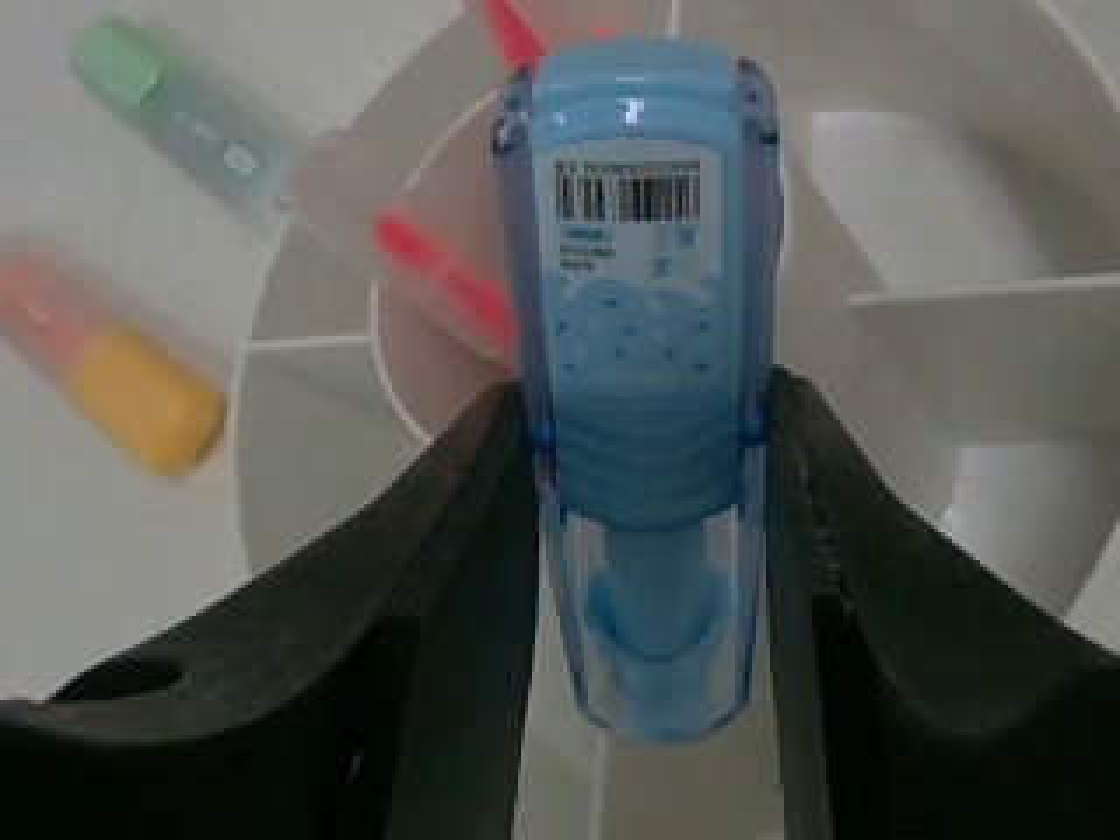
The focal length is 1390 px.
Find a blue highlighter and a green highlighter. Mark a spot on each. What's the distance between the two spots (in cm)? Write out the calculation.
Blue highlighter: pixel (642, 313), depth ~ 12.9 cm
Green highlighter: pixel (176, 113), depth ~ 38.0 cm
Difference across the image ~ 14.6 cm
Depth difference = 38.0 - 12.9 = 25.1 cm
Straight-line distance = sqrt(difference across the image**2 + depth difference**2) = sqrt(14.6**2 + 25.1**2) = 29.0 cm
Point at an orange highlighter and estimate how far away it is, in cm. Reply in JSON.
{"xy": [99, 355], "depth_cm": 35.0}
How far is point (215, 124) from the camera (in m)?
0.376
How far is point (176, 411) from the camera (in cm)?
33.4
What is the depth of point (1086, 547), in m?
0.242
